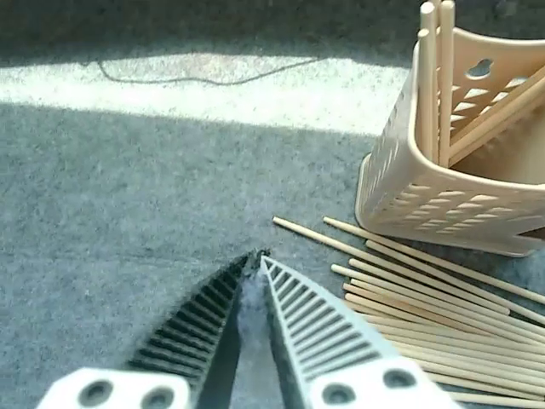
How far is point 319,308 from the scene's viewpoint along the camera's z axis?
0.102 metres

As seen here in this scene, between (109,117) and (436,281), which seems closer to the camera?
(436,281)

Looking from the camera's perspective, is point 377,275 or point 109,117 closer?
point 377,275

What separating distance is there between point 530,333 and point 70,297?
0.356 metres

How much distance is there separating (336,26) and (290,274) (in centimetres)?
31.8

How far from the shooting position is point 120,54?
0.373m

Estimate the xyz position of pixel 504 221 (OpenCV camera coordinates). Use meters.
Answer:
(0.133, 0.010, 0.221)

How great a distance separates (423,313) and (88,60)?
37.5 centimetres

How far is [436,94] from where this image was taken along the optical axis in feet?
0.569

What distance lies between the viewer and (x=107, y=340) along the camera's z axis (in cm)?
30.1

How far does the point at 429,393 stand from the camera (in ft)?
0.234

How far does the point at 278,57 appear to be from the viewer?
36.2cm

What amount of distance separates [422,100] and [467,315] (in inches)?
7.56

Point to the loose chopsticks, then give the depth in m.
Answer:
[409, 294], 0.296 m

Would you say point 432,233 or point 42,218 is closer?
point 432,233

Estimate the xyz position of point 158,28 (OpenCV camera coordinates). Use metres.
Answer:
(-0.111, -0.172, 0.378)

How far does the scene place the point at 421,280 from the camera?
11.76 inches

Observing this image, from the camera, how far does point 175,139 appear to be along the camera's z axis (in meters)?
0.345
